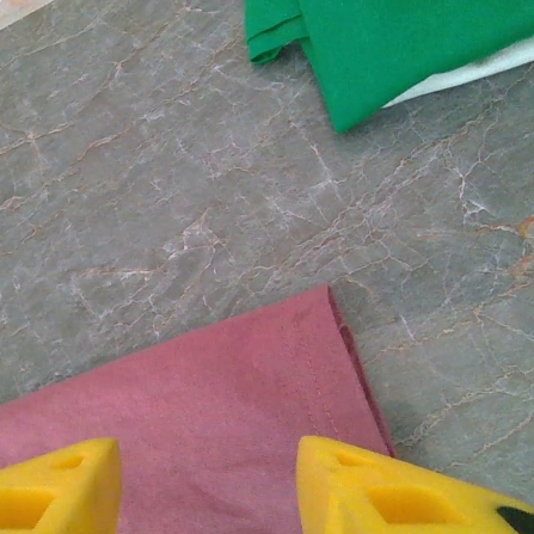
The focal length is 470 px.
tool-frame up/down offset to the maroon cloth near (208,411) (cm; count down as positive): 6.4
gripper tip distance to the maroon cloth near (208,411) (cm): 10.8
